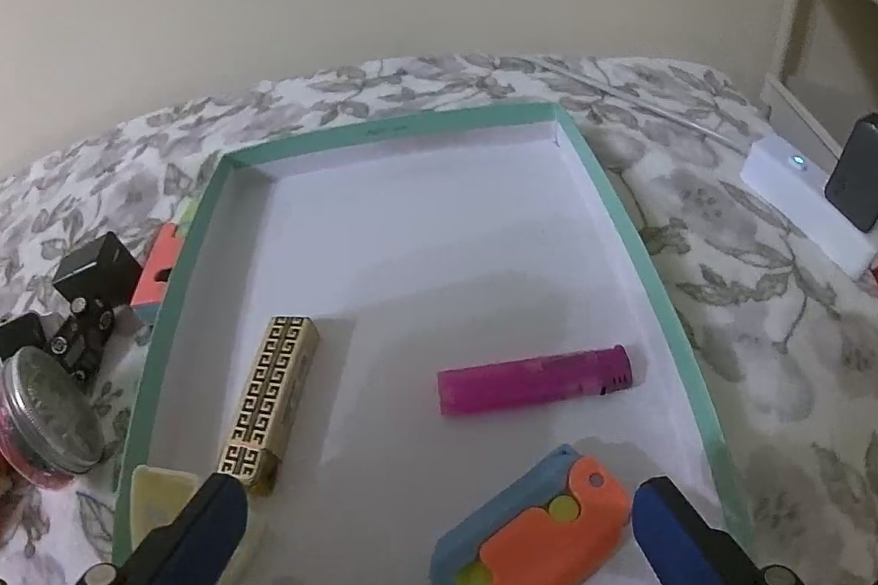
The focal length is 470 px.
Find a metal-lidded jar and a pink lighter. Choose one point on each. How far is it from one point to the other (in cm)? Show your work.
Metal-lidded jar: at (46, 430), depth ≈ 15.2 cm
Pink lighter: at (580, 373), depth ≈ 18.3 cm
Gap across the image ≈ 23.4 cm
Depth gap = 18.3 − 15.2 = 3.1 cm
Distance = √(gap across the image² + depth gap²) = √(23.4² + 3.1²) = 23.6 cm
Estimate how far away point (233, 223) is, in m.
0.278
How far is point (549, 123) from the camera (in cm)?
28.4
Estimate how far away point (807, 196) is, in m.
0.223
